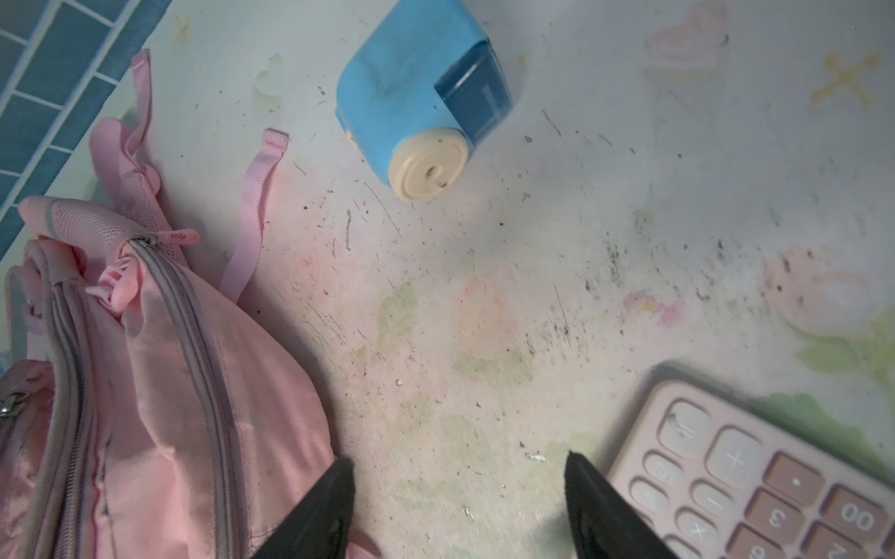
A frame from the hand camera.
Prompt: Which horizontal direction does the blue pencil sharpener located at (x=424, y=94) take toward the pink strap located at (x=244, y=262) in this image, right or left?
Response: Left

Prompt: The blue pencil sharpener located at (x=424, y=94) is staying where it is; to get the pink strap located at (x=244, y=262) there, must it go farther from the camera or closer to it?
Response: Closer

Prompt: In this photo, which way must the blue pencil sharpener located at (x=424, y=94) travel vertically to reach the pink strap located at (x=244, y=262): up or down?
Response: Down

